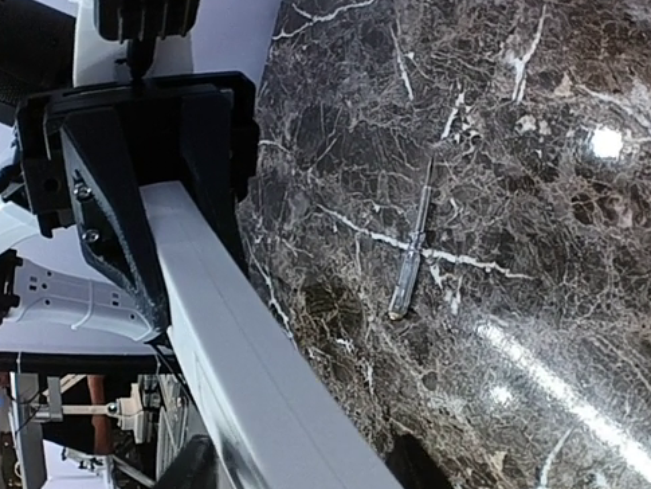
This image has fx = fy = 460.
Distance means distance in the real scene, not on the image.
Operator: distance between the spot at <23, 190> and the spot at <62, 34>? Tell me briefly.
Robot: That's roughly 124mm.
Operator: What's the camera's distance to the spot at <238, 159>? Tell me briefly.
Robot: Depth: 201mm.
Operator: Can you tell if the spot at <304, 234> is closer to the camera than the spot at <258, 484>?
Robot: No.
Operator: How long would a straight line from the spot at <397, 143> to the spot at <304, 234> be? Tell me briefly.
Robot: Approximately 182mm.
